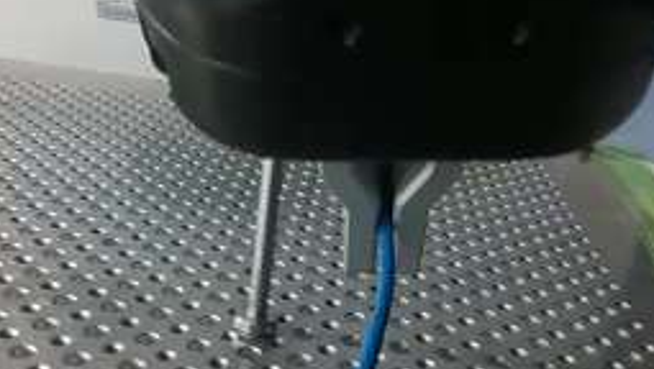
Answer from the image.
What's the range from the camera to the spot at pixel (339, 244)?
40.7 centimeters.
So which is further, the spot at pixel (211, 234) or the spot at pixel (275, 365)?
The spot at pixel (211, 234).
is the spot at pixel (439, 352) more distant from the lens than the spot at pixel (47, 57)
No.
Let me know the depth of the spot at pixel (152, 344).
30.0 centimeters.
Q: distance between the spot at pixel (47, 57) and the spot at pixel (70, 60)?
3.4 centimeters.
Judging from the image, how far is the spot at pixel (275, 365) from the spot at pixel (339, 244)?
12.3 centimeters.
